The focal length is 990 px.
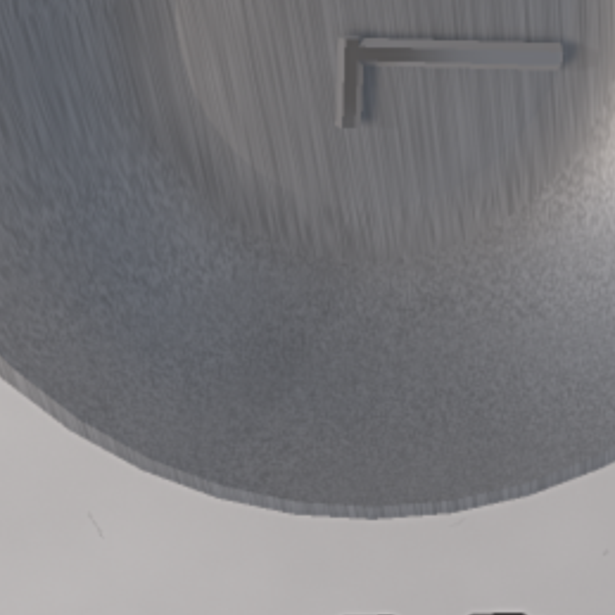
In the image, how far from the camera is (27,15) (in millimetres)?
180

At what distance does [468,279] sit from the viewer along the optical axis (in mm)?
206

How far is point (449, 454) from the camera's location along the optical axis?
7.66 inches

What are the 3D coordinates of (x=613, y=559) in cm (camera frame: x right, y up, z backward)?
(7.8, -6.4, -24.6)

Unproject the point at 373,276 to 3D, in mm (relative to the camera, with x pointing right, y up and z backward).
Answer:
(14, 6, -208)

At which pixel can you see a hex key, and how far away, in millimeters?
(428, 55), 188 millimeters

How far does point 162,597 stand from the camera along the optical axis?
0.818 ft

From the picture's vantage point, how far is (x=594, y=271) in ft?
0.65

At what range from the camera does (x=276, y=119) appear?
19.7 centimetres

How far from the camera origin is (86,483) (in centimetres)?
23.5

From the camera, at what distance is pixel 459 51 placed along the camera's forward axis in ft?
0.62
